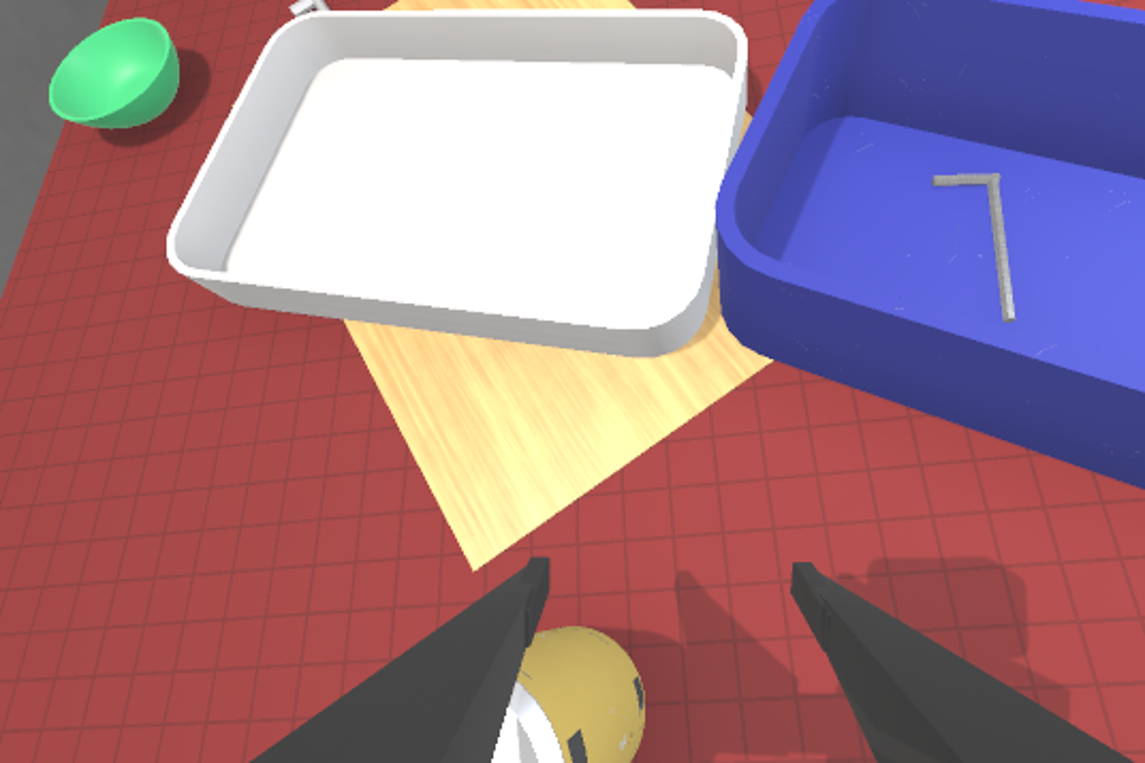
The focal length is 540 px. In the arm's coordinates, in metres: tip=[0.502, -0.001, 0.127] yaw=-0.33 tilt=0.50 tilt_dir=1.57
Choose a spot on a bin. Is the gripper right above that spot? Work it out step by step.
Bin: at (1101, 214)
Going straight down, the gripper lands at: (696, 580)
Offset right in the picture ≈ 0.203 m
Offset up in the picture ≈ 0.176 m
Picture right, in the arm's axes = (cos(yaw), sin(yaw)) = (cos(-0.33), sin(-0.33)) = (0.946, -0.324)
Picture up, in the arm's axes = (-sin(yaw), cos(yaw)) = (0.324, 0.946)
Move = offset right × picture right + offset up × picture up = 0.203 × (0.946, -0.324) + 0.176 × (0.324, 0.946) = (0.249, 0.101) m
Target = tip + move = (0.502, -0.001) + (0.249, 0.101) = (0.751, 0.100) m
Length of the move = √(0.249² + 0.101²) = 0.269 m
Lined up (within 0.02 m)? 0.269 ≥ 0.02, so no
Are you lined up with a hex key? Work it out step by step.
Hex key: at (996, 227)
Going straight down, the gripper lands at: (696, 580)
Offset right in the picture ≈ 0.152 m
Offset up in the picture ≈ 0.170 m
Picture right, in the arm's axes = (cos(yaw), sin(yaw)) = (cos(-0.33), sin(-0.33)) = (0.946, -0.324)
Picture up, in the arm's axes = (-sin(yaw), cos(yaw)) = (0.324, 0.946)
Move = offset right × picture right + offset up × picture up = 0.152 × (0.946, -0.324) + 0.170 × (0.324, 0.946) = (0.199, 0.112) m
Target = tip + move = (0.502, -0.001) + (0.199, 0.112) = (0.701, 0.111) m
Length of the move = √(0.199² + 0.112²) = 0.228 m
Lined up (within 0.02 m)? 0.228 ≥ 0.02, so no
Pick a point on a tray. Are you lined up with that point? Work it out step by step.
Tray: at (477, 174)
Going straight down, the gripper lands at: (696, 580)
Offset right in the picture ≈ -0.134 m
Offset up in the picture ≈ 0.239 m
Picture right, in the arm's axes = (cos(yaw), sin(yaw)) = (cos(-0.33), sin(-0.33)) = (0.946, -0.324)
Picture up, in the arm's axes = (-sin(yaw), cos(yaw)) = (0.324, 0.946)
Move = offset right × picture right + offset up × picture up = -0.134 × (0.946, -0.324) + 0.239 × (0.324, 0.946) = (-0.049, 0.270) m
Target = tip + move = (0.502, -0.001) + (-0.049, 0.270) = (0.453, 0.269) m
Length of the move = √((-0.049)² + 0.270²) = 0.274 m
Lined up (within 0.02 m)? 0.274 ≥ 0.02, so no
